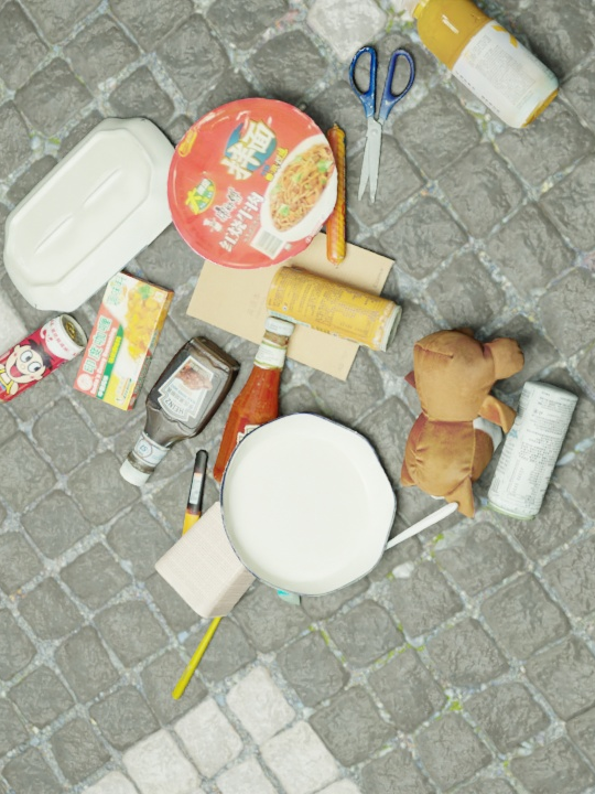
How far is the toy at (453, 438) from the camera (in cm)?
110.5
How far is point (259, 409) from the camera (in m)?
1.152
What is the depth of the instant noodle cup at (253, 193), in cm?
114.2
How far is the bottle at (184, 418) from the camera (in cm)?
122.0
